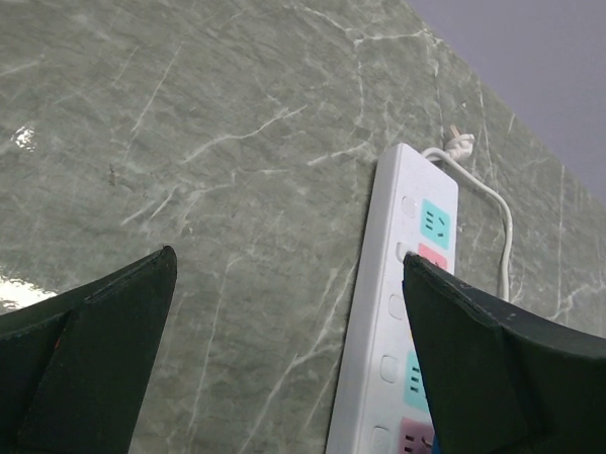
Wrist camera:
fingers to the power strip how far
The power strip is 144 millimeters away.
